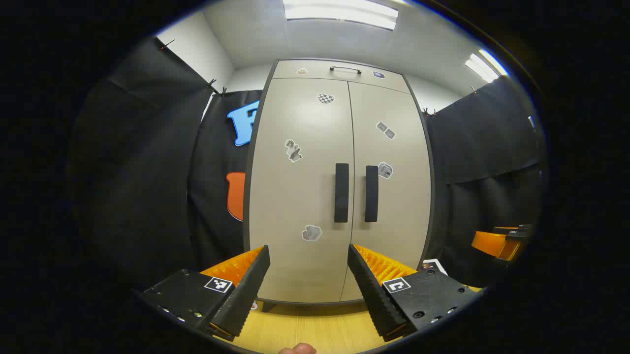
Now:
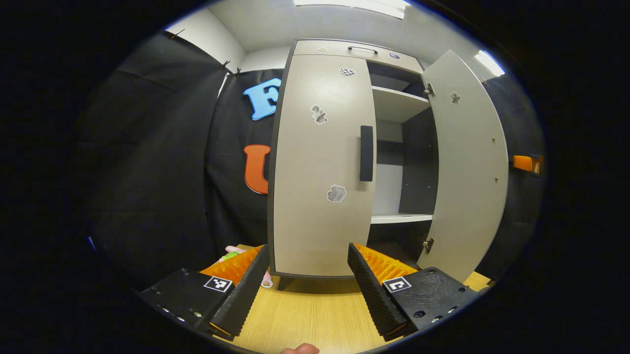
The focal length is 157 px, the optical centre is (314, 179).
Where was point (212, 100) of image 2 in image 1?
[196, 122]
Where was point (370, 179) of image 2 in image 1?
[345, 220]
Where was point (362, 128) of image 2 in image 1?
[337, 165]
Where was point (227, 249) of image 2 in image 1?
hidden
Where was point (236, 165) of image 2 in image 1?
[219, 193]
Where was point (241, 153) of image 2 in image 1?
[224, 180]
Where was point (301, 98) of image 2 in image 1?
[276, 129]
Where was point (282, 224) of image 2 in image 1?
hidden
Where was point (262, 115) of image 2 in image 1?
[245, 141]
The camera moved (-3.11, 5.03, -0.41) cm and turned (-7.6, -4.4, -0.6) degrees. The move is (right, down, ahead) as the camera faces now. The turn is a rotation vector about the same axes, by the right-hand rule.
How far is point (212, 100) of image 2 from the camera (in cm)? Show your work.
Same point in image 1: (196, 122)
Lens distortion: too large to triangulate
Depth: about 62.1 cm
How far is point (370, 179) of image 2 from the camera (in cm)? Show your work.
Same point in image 1: (345, 220)
Lens distortion: too large to triangulate
Depth: about 31.5 cm
